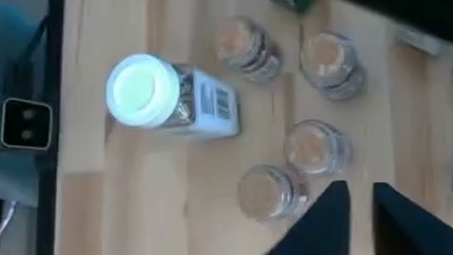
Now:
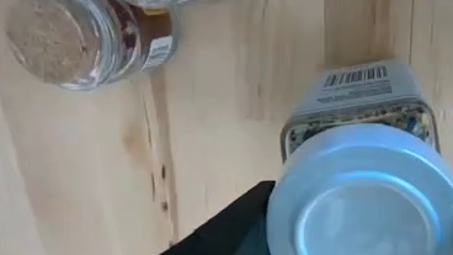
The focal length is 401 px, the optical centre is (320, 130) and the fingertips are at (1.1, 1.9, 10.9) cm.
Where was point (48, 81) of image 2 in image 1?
[251, 218]
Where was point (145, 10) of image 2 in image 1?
[298, 181]
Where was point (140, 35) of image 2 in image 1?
[296, 193]
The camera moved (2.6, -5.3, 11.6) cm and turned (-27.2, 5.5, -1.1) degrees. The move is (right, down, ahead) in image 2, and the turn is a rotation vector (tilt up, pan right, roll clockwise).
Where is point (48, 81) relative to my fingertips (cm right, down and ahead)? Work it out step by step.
In image 1: (251, 218)
Lens distortion: small
Corrected for the turn = (251, 218) rotated by (27.2, -5.5, 1.1) degrees = (209, 22)
Disparity in x = 209 - 48 = 161 px
Pixels from centre = 209 - 320 = -111 px
Depth = (focal length * move right - pixels from centre * move ahead) / disparity = (401 * 2.6 - (-111) * 11.6) / 161 = (1042.6 - (-1287.6)) / 161 = 2330.2 / 161 = 14.5 cm
Right of the camera ≈ -10.0 cm
Down from the camera ≈ -1.8 cm
Offset = (right, down, depth) - fingertips = (-10.0, -1.8, 14.5) - (1.1, 1.9, 10.9) = (-11.1, -3.7, 3.6) cm
Between the fingers? no
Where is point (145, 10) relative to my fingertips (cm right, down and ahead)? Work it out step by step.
In image 1: (298, 181)
Lens distortion: small
Corrected for the turn = (298, 181) rotated by (27.2, -5.5, 1.1) degrees = (257, -17)
Disparity in x = 257 - 145 = 112 px
Pixels from centre = 257 - 320 = -63 px
Depth = (focal length * move right - pixels from centre * move ahead) / disparity = (401 * 2.6 - (-63) * 11.6) / 112 = (1042.6 - (-730.8)) / 112 = 1773.4 / 112 = 15.8 cm
Right of the camera = (x - centre x) * depth / focal length = (145 - 320) * 15.8 / 401 = -6.9 cm
Down from the camera = (y - centre y) * depth / focal length = (10 - 130) * 15.8 / 401 = -4.7 cm
Offset = (right, down, depth) - fingertips = (-6.9, -4.7, 15.8) - (1.1, 1.9, 10.9) = (-8.0, -6.6, 4.9) cm
Between the fingers? no
